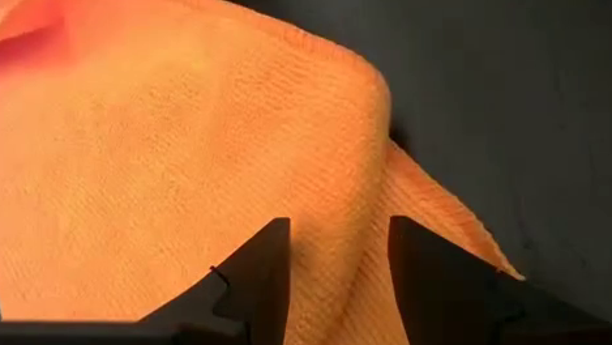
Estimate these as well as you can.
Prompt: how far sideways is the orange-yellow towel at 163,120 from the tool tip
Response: Left: 0.058 meters.

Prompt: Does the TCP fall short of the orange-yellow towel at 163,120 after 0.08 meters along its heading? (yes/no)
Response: No.

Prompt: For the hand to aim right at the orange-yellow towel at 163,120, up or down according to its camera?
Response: Up.

